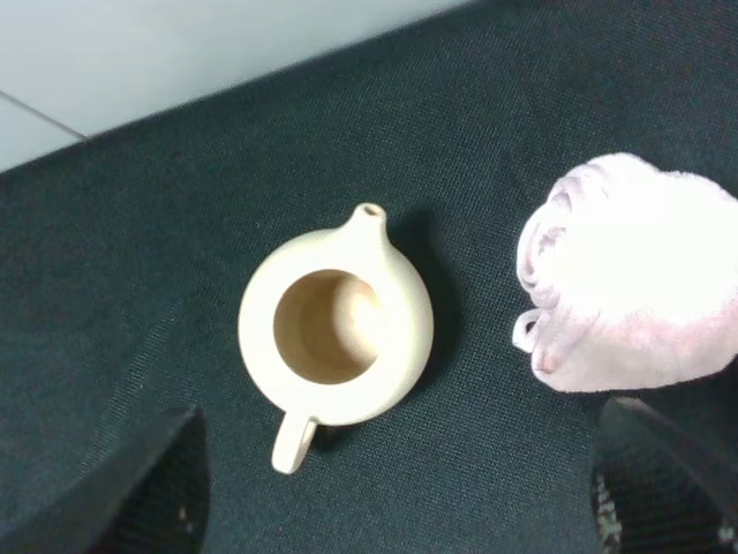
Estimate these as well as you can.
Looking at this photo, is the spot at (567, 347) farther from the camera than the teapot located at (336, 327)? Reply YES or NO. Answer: NO
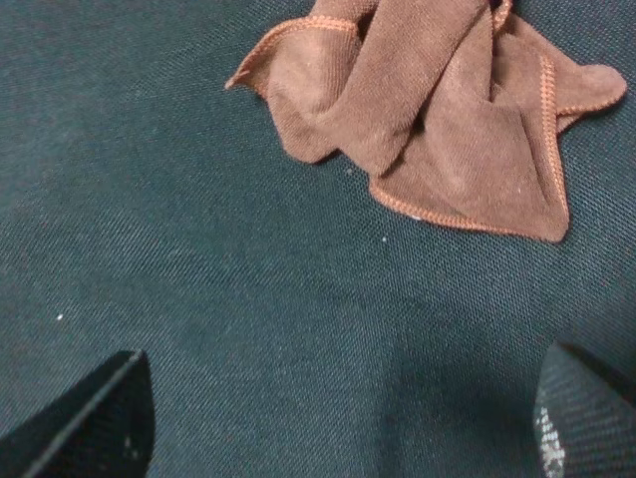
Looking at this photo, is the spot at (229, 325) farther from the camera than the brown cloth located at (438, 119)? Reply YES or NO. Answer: YES
